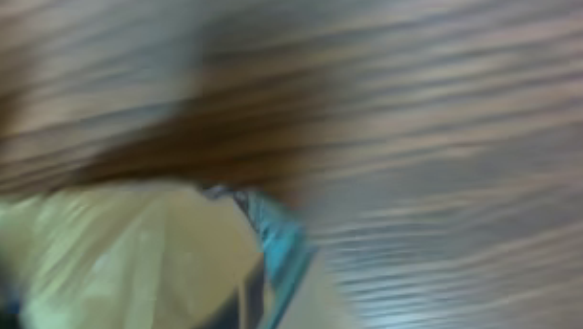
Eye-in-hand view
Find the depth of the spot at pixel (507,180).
Roughly 226 mm.
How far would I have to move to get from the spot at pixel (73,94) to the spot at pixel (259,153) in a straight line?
Roughly 68 mm.
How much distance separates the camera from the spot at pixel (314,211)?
Roughly 226 mm.
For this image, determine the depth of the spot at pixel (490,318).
Roughly 239 mm.
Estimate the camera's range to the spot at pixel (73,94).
Roughly 212 mm.
